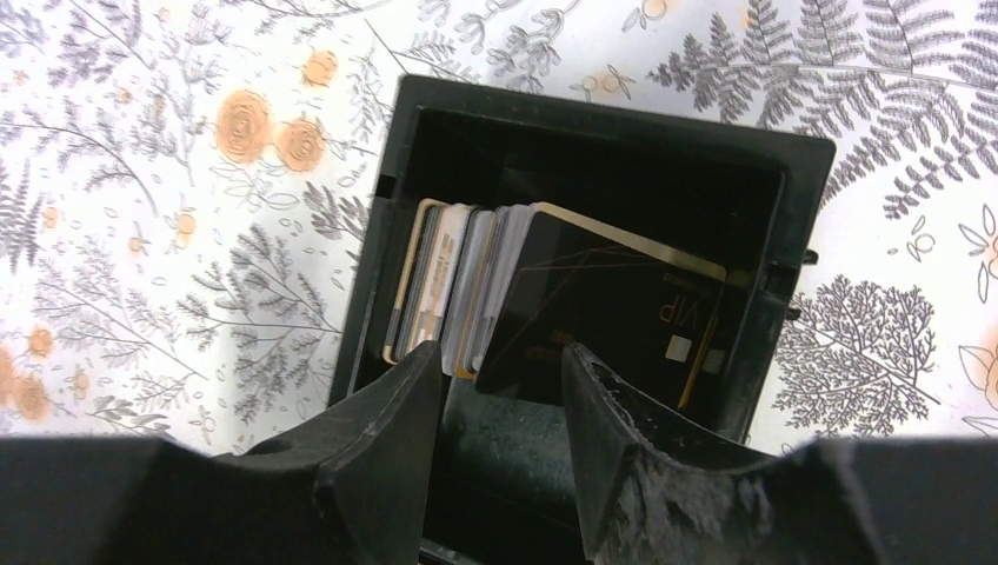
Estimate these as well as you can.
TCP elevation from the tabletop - 7.4 cm
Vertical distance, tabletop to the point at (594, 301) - 6.0 cm
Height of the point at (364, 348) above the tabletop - 7.3 cm
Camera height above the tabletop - 21.5 cm
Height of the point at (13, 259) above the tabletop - 0.0 cm
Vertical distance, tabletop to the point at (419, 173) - 6.8 cm
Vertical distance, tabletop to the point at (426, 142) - 6.7 cm
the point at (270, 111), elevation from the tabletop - 0.0 cm
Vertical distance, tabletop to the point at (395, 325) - 6.9 cm
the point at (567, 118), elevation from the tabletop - 7.0 cm
